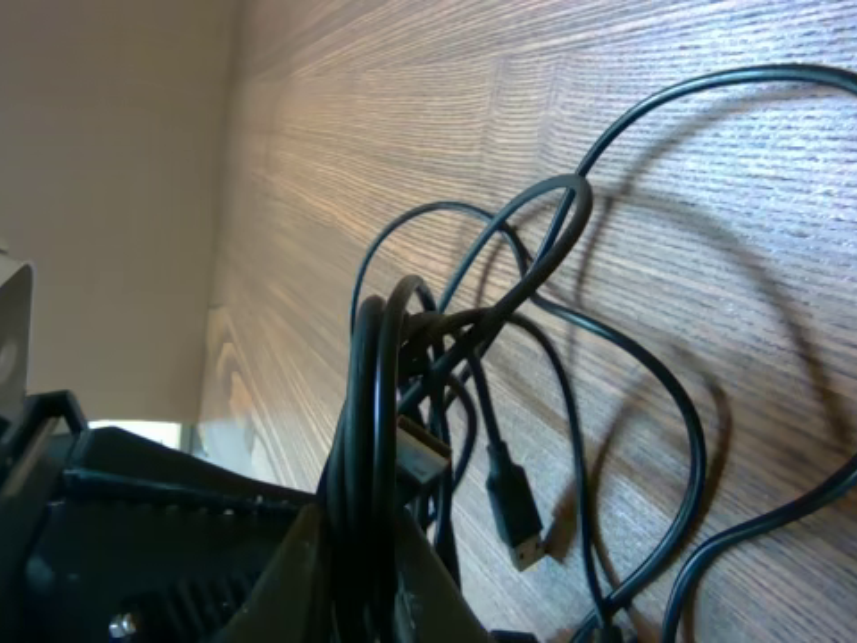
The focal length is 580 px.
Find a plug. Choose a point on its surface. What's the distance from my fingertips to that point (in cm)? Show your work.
Where the fingertips would meet: at (358, 532), depth ≈ 9.5 cm
Plug: at (506, 484), depth ≈ 20.2 cm
Forward = object depth − fingertip depth = 20.2 − 9.5 = 10.7 cm
Right of the fingertips ≈ 5.1 cm
Down from the fingertips ≈ 2.3 cm
Total distance = √(forward² + right² + down²) = √(10.7² + 5.1² + 2.3²) = 12.1 cm
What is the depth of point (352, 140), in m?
0.37
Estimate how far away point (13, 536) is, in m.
0.13
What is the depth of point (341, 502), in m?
0.09
